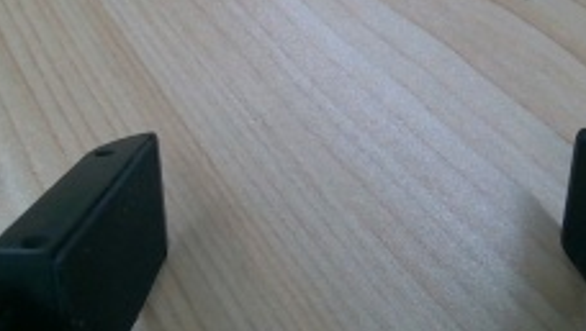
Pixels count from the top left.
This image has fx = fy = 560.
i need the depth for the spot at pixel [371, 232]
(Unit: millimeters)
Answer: 105 mm.
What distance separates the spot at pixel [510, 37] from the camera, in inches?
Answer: 4.9 in.
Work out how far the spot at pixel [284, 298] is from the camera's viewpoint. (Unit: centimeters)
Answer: 10.0 cm.
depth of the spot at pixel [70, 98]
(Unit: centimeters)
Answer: 12.0 cm.
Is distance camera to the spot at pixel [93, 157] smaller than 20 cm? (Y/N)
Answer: Y.
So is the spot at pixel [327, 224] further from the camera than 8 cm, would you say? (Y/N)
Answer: Y.
